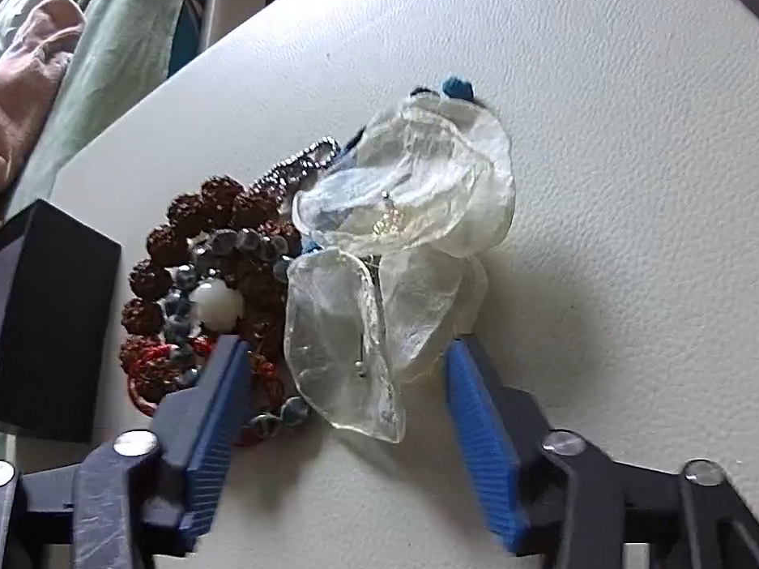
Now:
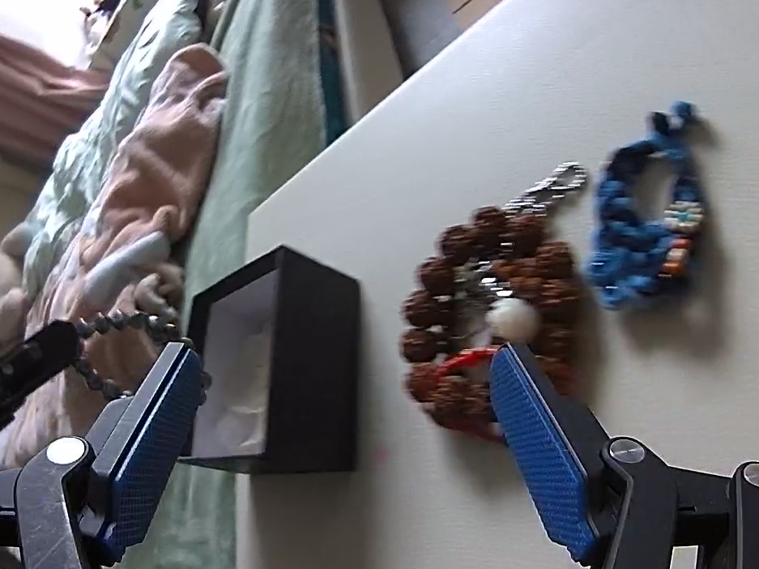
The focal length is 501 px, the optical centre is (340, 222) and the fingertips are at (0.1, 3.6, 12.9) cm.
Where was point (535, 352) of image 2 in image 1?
[242, 340]
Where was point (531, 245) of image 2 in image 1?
[254, 223]
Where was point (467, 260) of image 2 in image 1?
[197, 233]
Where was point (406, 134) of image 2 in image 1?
[193, 99]
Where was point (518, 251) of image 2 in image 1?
[237, 227]
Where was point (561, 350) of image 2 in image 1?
[260, 342]
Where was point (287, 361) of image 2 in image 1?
[20, 321]
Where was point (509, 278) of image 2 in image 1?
[219, 254]
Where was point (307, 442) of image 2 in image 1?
[37, 402]
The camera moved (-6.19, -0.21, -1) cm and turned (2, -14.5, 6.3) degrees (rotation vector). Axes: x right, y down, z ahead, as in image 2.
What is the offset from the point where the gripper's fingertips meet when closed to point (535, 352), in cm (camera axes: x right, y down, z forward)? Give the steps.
Match in image 1: (242, 340)
Lens distortion: too large to triangulate
Estimated depth ~ 16.8 cm
Right of the camera ~ 7.1 cm
Down from the camera ~ 4.7 cm
From the fingertips = (right, down, depth) - fingertips = (7.1, 4.7, 16.8) - (0.1, 3.6, 12.9) = (7.0, 1.1, 3.9) cm
Would closing now pinch that exact spot? no
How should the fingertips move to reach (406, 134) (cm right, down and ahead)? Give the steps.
Match in image 1: (193, 99)
Lens distortion: too large to triangulate
Estimated depth ~ 31.3 cm
Right of the camera = (x - centre x) * depth / focal length = (406 - 340) * 31.3 / 501 = 4.1 cm
Down from the camera = (y - centre y) * depth / focal length = (134 - 222) * 31.3 / 501 = -5.5 cm
From the fingertips = (right, down, depth) - fingertips = (4.1, -5.5, 31.3) - (0.1, 3.6, 12.9) = (4.0, -9.1, 18.4) cm
Would closing now pinch that exact spot? no
